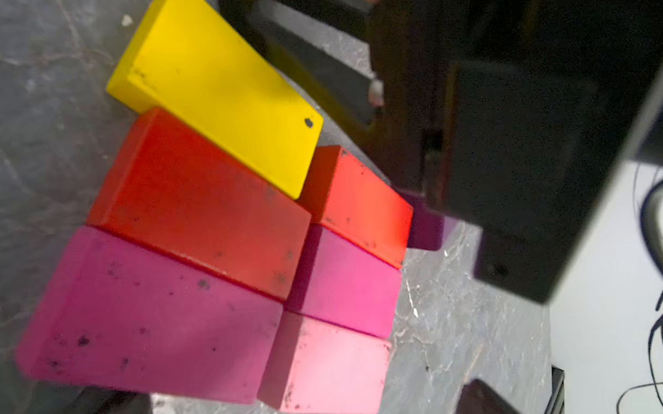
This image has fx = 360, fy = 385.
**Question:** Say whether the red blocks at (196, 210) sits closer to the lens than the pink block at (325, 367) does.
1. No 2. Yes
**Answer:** 2

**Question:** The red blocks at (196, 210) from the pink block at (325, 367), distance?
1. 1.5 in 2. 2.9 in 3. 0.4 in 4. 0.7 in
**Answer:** 2

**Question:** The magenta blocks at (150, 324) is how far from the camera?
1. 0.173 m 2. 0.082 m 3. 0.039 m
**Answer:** 2

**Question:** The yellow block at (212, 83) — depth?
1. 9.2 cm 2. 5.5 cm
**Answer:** 1

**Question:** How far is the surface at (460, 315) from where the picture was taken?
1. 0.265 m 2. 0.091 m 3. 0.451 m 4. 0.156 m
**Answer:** 1

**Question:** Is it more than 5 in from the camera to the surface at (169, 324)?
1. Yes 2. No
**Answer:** 2

